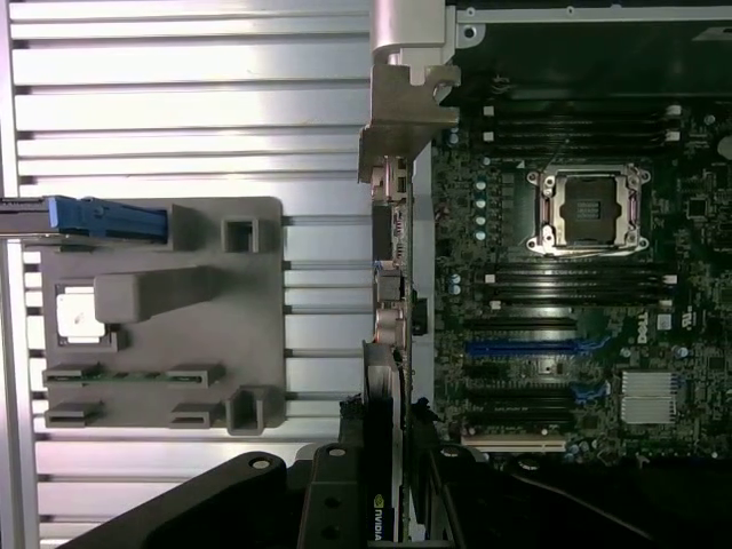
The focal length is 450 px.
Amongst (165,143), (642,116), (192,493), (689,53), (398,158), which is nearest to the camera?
(192,493)

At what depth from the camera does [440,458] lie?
0.350 ft

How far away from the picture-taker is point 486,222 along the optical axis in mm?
377

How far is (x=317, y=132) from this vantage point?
39.8cm

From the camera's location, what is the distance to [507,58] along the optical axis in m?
0.286

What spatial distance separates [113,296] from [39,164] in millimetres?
240

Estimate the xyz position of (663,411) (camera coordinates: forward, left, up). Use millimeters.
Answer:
(377, -253, -111)

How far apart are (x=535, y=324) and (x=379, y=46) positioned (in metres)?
0.258

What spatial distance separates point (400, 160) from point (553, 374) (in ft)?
1.011

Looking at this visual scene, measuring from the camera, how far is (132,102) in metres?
0.401

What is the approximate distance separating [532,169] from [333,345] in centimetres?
22.9

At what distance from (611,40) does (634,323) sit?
0.233m

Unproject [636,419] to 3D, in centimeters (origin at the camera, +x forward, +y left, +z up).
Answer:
(37.8, -23.0, -11.8)

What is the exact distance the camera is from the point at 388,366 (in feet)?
0.466

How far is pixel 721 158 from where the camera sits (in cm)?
37.0

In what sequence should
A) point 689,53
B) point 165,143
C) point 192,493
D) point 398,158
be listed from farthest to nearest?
1. point 165,143
2. point 689,53
3. point 398,158
4. point 192,493

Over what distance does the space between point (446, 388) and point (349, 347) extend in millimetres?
93

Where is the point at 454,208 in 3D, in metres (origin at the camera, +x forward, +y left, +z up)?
(0.378, -0.075, 0.060)

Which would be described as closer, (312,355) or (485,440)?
(485,440)

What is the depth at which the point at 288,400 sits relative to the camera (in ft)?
1.357

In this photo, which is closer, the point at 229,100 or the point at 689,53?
the point at 689,53

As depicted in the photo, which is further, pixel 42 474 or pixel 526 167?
pixel 42 474

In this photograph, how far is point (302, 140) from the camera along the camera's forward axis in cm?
39.9
